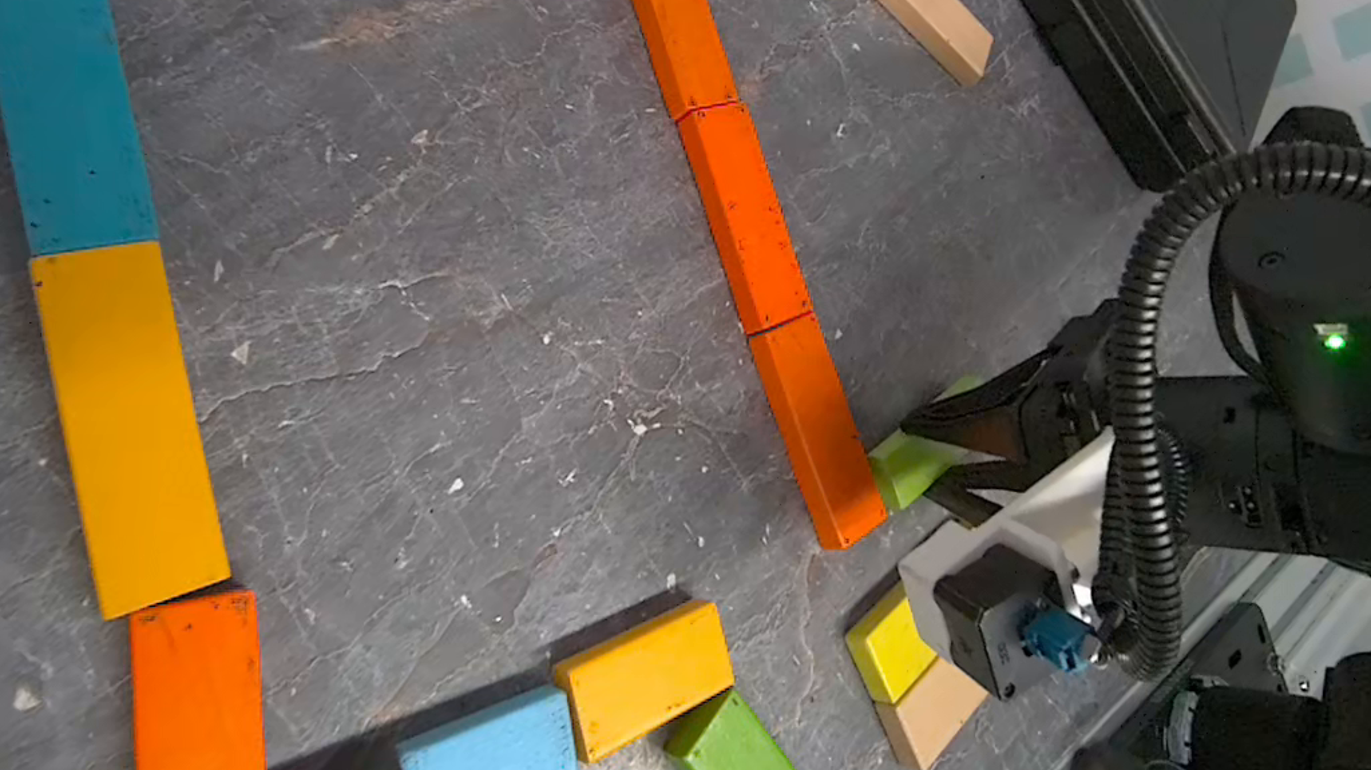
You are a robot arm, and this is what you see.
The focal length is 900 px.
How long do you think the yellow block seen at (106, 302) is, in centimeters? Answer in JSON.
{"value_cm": 8.9}
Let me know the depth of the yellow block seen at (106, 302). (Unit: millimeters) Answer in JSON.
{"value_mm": 239}
